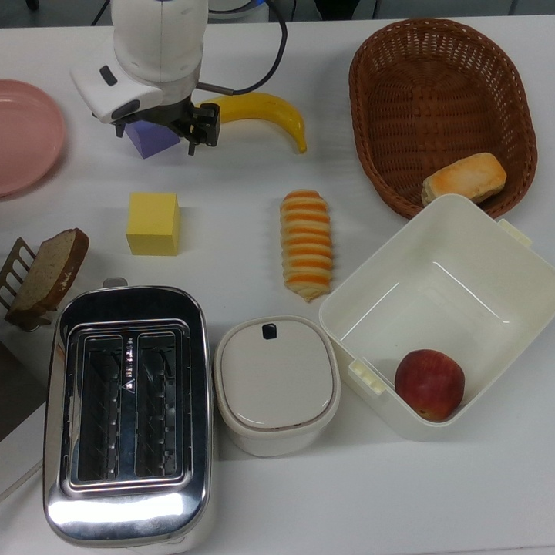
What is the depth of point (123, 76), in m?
0.672
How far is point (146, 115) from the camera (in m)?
0.750
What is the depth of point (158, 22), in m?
0.580
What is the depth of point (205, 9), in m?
0.607
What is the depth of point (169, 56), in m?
0.634
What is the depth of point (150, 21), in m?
0.581
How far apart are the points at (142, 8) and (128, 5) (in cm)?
1.4
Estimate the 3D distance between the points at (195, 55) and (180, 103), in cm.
8.7
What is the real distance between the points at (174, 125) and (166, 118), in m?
0.045
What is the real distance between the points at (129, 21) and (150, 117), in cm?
16.9
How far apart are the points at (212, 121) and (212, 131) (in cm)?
1.8
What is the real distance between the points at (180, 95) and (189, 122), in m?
0.118
